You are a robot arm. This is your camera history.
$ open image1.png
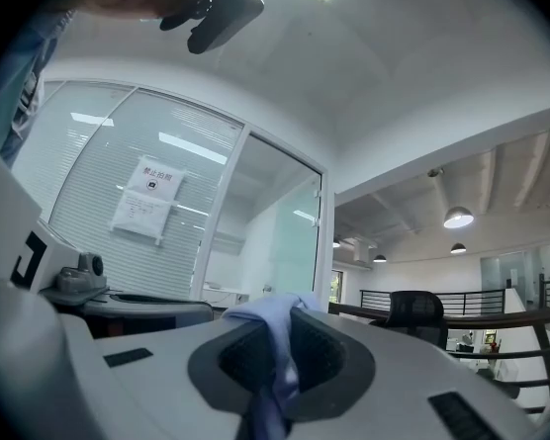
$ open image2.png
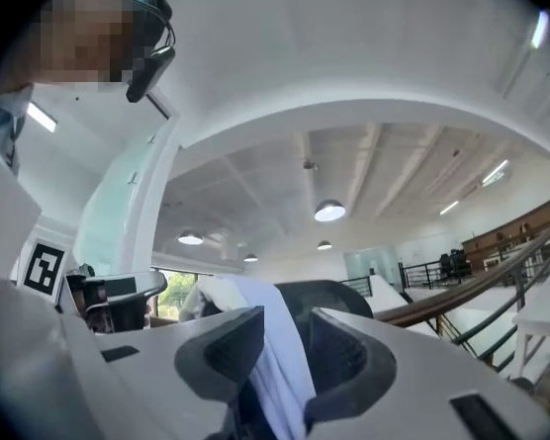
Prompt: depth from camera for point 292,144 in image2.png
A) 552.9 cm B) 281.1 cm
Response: B

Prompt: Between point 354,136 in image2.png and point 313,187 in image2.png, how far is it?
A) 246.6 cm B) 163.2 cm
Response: B

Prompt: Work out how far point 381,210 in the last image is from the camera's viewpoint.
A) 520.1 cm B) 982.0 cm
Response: A

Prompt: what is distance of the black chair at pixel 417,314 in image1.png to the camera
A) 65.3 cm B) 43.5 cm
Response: B

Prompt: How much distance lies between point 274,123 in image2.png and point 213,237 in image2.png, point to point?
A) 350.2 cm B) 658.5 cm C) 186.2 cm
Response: A

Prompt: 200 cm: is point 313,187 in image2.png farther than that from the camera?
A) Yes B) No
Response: A

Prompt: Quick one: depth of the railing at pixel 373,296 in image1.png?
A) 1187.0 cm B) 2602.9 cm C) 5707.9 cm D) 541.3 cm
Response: D

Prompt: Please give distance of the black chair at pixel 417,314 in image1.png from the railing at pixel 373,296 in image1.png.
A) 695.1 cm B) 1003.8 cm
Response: A

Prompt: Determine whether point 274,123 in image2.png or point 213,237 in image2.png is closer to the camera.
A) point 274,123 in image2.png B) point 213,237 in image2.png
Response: A

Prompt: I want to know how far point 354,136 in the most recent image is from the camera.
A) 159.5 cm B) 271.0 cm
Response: B

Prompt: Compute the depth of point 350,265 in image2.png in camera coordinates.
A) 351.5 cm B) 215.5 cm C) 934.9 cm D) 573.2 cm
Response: D

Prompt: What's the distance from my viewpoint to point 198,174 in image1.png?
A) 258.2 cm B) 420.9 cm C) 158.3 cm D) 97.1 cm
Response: D

